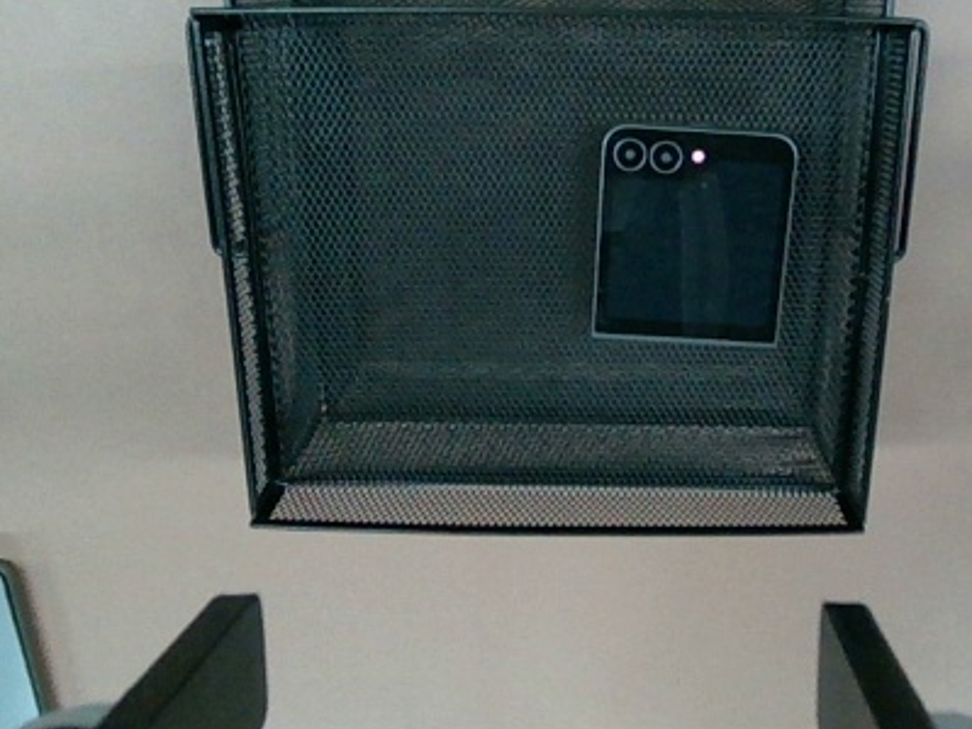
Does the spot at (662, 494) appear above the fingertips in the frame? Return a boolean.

True

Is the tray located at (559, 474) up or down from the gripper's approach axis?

Down

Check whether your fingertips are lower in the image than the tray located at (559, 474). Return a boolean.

True

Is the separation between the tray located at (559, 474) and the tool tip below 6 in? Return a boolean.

False

